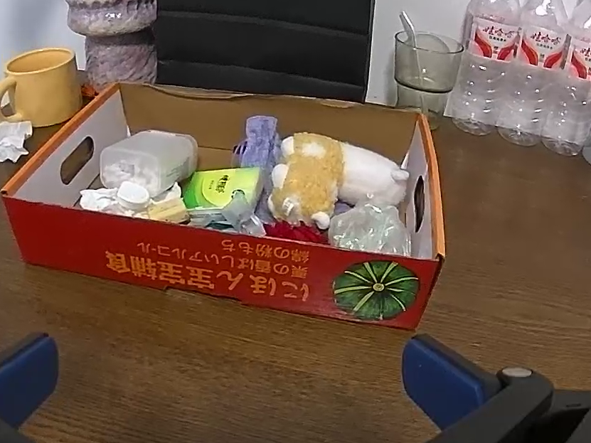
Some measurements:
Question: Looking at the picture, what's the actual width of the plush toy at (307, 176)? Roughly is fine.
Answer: 6 cm

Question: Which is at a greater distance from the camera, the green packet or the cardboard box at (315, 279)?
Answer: the green packet

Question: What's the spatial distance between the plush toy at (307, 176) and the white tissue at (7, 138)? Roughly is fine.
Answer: 37 cm

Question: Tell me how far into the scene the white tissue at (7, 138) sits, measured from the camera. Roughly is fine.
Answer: 58 cm

